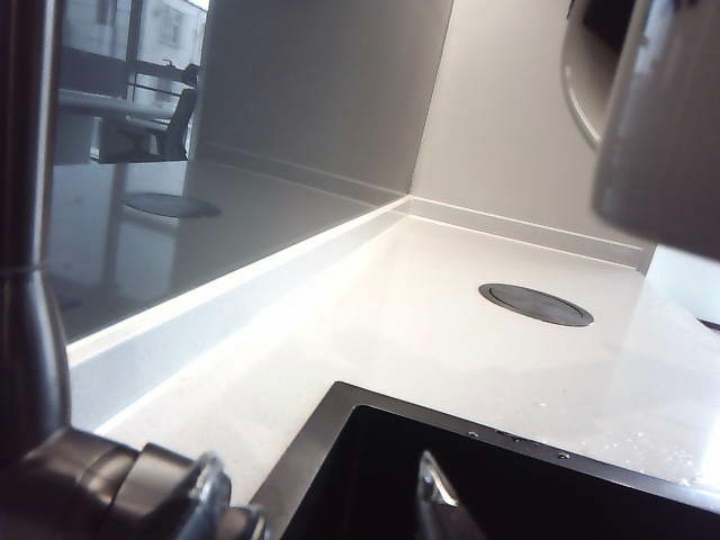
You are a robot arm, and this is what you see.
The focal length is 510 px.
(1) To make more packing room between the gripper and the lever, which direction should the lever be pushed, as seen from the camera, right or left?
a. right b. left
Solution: b
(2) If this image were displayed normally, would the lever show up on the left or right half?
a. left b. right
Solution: a
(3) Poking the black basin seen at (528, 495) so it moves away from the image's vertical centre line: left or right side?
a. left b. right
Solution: a
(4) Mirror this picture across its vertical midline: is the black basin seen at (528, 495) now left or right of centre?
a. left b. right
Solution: a
